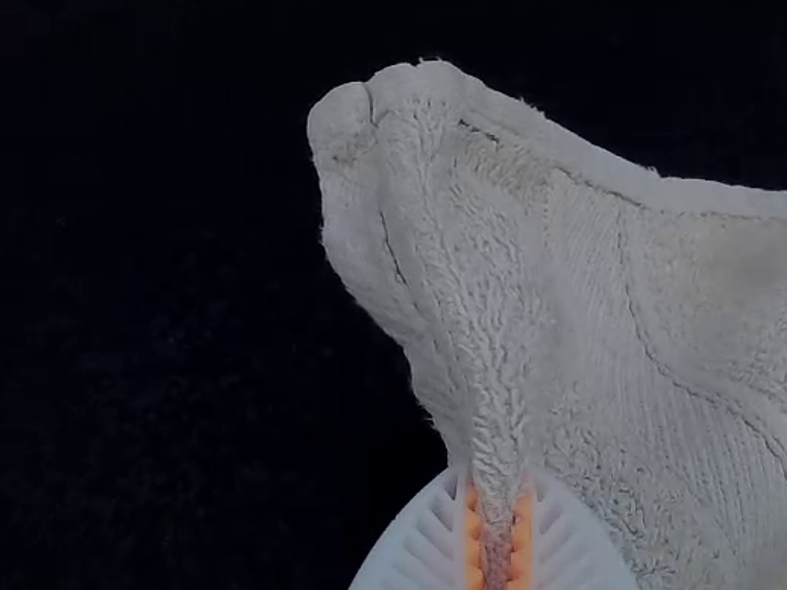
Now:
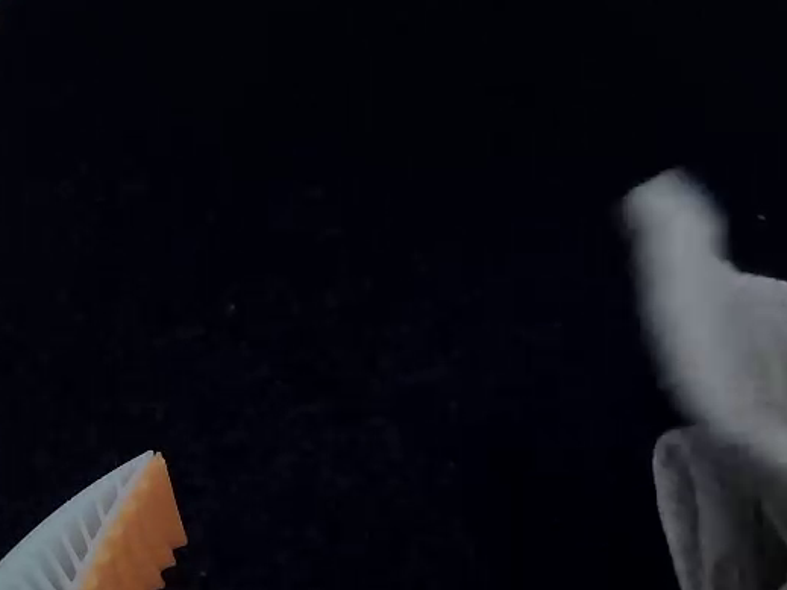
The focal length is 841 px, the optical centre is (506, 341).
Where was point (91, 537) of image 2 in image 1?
on the gripper
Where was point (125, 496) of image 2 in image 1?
on the gripper
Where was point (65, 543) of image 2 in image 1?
on the gripper
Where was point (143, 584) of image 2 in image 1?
on the gripper
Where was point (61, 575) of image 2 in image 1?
on the gripper
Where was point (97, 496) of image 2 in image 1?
on the gripper
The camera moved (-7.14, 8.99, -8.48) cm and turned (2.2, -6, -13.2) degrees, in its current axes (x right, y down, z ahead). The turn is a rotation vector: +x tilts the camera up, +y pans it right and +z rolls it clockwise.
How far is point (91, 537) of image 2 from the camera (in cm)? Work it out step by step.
Match in image 1: it moves with the camera, so can't triangulate
Estimated depth ≈ 9.3 cm
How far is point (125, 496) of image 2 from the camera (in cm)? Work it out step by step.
Match in image 1: it moves with the camera, so can't triangulate
Estimated depth ≈ 10.0 cm
